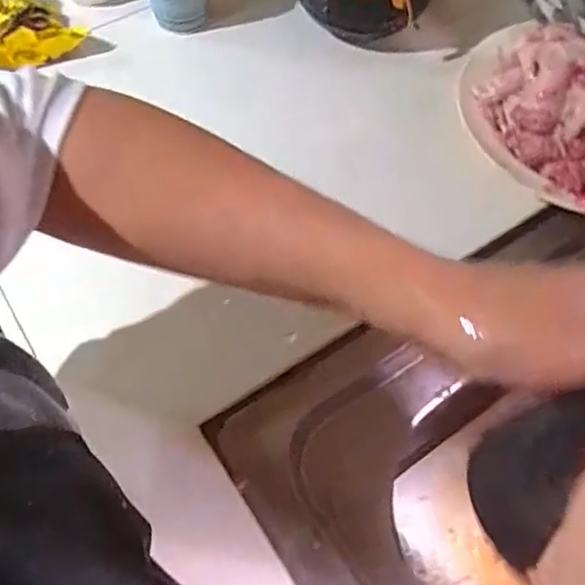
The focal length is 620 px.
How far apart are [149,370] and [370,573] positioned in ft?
0.68

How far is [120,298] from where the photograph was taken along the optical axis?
1.609 feet

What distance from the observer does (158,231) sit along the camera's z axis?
0.27m

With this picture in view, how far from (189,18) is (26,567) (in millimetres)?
535

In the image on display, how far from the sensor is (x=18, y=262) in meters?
0.45

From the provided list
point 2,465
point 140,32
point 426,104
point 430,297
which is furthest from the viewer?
point 140,32

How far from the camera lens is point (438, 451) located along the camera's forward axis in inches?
21.86

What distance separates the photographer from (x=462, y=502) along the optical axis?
542mm

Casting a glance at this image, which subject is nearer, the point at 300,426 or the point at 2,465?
the point at 2,465

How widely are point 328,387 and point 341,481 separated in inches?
2.67

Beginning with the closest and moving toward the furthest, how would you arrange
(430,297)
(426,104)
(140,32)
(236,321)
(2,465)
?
(2,465)
(430,297)
(236,321)
(426,104)
(140,32)

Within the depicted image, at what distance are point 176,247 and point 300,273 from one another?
0.06m

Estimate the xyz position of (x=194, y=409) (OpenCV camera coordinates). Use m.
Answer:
(-0.067, 0.080, 0.421)

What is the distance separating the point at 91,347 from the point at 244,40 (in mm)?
363

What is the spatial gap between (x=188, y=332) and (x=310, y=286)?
19.8 cm

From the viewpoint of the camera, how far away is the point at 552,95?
478 millimetres

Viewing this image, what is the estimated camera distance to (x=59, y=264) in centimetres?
46.4

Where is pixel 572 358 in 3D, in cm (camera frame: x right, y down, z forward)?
(10.4, 2.5, 23.5)

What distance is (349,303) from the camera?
266 mm

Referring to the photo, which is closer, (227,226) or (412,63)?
(227,226)

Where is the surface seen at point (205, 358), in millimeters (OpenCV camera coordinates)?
(-63, 47, 439)

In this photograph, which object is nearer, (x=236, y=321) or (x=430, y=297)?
(x=430, y=297)

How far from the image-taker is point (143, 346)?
0.44 metres
